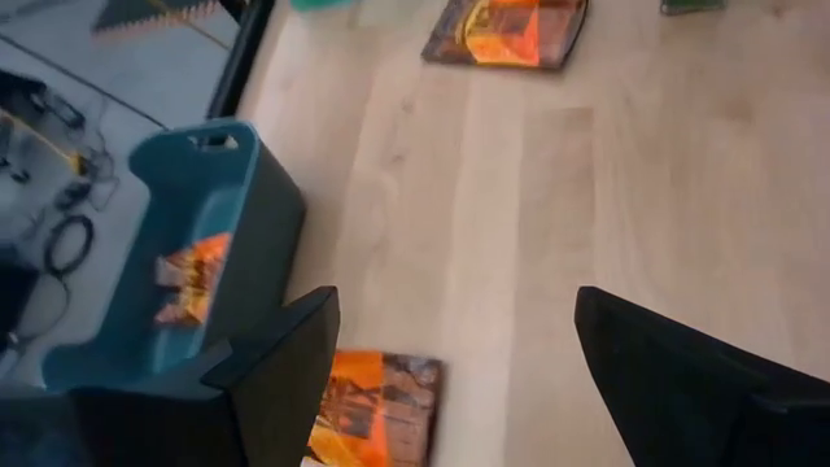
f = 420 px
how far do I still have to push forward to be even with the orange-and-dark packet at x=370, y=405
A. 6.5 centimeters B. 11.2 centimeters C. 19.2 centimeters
B. 11.2 centimeters

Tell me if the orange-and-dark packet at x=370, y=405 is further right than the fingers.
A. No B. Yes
A. No

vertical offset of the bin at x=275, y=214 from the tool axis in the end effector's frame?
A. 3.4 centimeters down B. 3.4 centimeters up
A. 3.4 centimeters down

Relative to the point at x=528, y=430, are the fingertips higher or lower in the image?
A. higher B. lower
A. higher

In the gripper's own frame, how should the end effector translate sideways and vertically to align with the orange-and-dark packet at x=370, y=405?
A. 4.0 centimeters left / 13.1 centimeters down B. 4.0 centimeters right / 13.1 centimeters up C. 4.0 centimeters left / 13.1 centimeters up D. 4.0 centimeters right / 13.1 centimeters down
A. 4.0 centimeters left / 13.1 centimeters down

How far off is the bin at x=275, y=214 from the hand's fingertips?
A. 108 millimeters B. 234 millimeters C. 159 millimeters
B. 234 millimeters

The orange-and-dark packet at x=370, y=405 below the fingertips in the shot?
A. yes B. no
A. yes

